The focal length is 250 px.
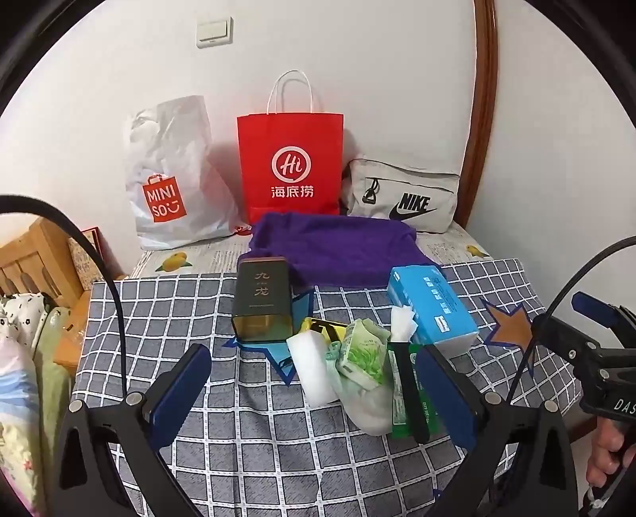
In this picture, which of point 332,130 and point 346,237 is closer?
point 332,130

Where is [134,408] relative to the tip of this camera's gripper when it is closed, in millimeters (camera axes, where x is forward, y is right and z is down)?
(-75, -59, 9)

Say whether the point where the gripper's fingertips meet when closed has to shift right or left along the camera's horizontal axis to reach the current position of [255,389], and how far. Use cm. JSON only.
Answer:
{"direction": "left", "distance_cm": 7.1}

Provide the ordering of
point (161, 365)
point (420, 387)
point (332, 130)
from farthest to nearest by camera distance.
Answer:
1. point (332, 130)
2. point (161, 365)
3. point (420, 387)

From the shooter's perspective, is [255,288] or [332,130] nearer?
[255,288]

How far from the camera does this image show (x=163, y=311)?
353 mm

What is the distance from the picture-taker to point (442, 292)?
335mm

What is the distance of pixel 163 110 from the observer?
0.971 feet

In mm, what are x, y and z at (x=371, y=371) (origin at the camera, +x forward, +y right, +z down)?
(236, 59, 98)

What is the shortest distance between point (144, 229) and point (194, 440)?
1.489ft

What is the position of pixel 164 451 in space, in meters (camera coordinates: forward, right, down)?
(0.189, -0.175, 0.205)

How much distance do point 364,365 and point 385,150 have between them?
620mm

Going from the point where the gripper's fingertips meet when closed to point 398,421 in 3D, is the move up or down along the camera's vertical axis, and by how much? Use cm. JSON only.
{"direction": "down", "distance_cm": 11.8}

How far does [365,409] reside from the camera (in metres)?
0.229

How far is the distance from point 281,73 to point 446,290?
0.602 m

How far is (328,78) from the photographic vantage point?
0.469 m

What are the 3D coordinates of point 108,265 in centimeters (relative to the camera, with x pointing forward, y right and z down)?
(65.8, -74.9, -4.0)

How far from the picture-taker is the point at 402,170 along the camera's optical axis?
545 mm

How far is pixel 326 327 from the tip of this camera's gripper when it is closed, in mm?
203

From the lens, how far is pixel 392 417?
22.0 cm

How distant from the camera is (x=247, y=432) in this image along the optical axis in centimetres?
22.2

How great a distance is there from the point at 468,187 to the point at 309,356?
81.6cm

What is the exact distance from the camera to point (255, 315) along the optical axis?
293mm

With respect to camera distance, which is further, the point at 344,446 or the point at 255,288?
the point at 255,288

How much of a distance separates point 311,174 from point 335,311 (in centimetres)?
31.3

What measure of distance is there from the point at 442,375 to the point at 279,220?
51.9cm

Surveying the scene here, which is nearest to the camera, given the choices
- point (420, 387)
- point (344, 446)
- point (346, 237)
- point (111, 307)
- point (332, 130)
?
point (344, 446)
